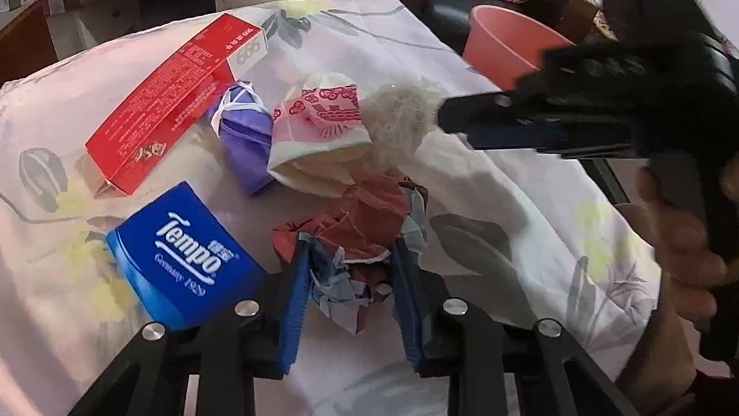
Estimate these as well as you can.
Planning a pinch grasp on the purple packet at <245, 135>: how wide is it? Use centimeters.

approximately 3.4 cm

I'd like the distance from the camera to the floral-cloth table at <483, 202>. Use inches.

approximately 7.8 in

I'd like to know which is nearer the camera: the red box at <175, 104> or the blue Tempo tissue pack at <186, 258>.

the blue Tempo tissue pack

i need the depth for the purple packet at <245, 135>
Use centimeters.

approximately 18.0 cm

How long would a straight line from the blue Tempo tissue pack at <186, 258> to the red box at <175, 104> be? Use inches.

approximately 3.8 in

